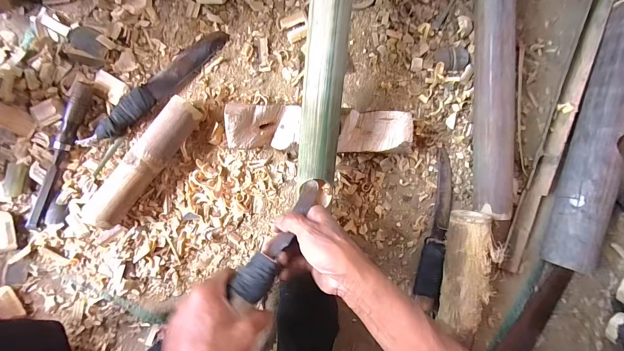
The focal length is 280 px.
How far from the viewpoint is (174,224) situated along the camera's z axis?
1.546 ft

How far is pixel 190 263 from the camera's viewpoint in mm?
482

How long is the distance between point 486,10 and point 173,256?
2.185 feet

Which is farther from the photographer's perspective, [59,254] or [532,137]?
[532,137]

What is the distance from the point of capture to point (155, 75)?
45.7cm

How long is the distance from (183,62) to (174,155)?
6.01 inches

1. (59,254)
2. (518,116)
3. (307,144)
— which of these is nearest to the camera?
(307,144)

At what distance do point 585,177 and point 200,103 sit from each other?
0.67 m

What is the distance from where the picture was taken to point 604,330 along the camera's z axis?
55.8 cm

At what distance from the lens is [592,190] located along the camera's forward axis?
47.5 cm

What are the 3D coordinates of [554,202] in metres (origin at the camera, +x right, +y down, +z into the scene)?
(0.451, 0.050, 0.526)

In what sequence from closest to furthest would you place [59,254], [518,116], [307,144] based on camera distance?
[307,144] < [59,254] < [518,116]

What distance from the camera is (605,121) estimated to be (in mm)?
482

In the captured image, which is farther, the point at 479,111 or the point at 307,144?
the point at 479,111

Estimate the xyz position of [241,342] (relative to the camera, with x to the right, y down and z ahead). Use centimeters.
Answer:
(-6.9, 16.3, 27.6)

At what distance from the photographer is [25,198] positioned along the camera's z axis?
44.8 centimetres

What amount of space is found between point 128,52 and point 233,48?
165 mm

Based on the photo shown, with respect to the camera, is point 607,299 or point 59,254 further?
point 607,299

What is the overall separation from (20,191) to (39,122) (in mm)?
114

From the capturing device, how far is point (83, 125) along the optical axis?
44.7 cm

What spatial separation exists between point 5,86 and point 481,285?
80.5 cm

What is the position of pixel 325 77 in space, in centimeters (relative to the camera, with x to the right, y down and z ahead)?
(1.8, -13.6, 38.9)

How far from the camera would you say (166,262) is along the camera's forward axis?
47.0cm
